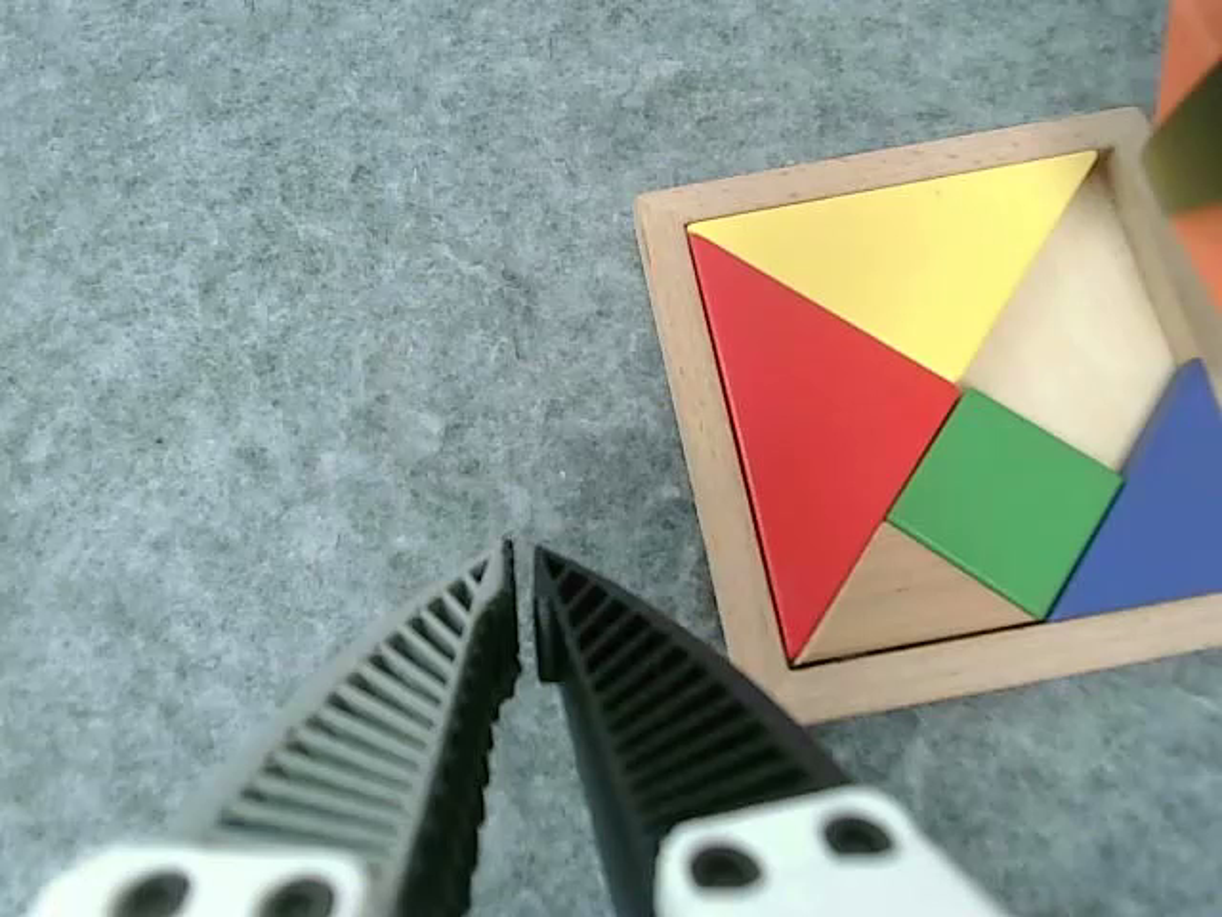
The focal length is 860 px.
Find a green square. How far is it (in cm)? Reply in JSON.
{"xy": [1003, 501], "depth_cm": 16.7}
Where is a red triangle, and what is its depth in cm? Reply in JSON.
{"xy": [812, 409], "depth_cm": 17.1}
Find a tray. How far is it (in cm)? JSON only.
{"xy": [678, 383], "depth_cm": 17.4}
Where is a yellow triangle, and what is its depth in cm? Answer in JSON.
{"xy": [917, 251], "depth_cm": 17.8}
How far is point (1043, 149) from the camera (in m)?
0.182
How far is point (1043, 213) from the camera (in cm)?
17.9
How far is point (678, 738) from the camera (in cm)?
8.9
